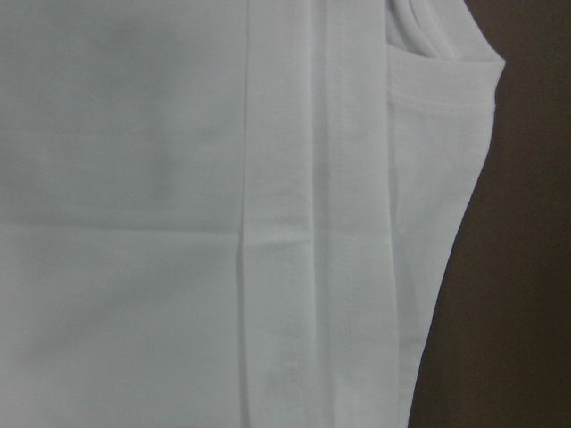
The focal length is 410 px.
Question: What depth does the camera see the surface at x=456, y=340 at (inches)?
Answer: 8.1 inches

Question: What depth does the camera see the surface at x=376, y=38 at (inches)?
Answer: 8.1 inches

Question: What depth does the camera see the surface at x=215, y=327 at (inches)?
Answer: 7.4 inches

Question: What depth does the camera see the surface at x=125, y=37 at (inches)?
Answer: 7.6 inches

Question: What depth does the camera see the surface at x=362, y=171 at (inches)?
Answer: 8.0 inches

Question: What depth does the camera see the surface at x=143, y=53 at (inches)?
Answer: 7.7 inches

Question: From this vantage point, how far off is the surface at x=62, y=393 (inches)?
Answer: 7.1 inches

